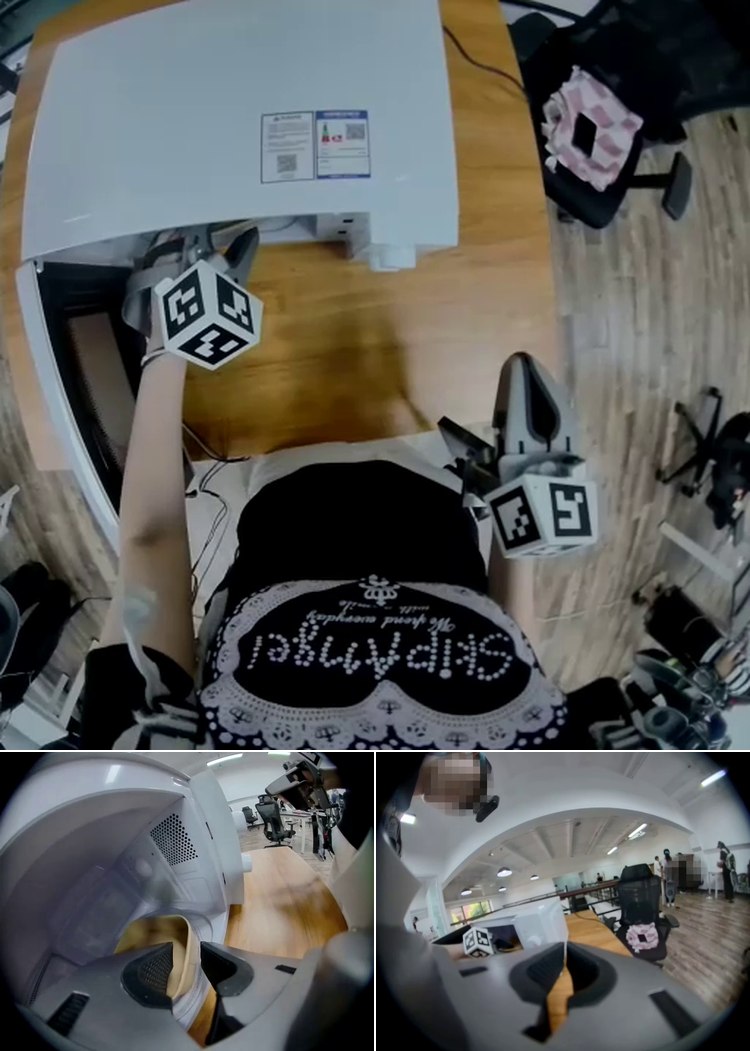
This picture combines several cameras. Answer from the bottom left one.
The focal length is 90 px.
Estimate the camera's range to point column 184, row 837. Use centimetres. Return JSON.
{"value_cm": 9}

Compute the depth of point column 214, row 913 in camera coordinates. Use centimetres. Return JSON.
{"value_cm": 17}

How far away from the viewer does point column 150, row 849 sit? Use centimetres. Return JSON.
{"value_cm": 12}

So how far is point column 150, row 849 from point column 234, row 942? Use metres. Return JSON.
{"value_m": 0.23}

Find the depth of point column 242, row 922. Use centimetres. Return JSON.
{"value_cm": 17}

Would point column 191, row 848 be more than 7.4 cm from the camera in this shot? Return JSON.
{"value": true}

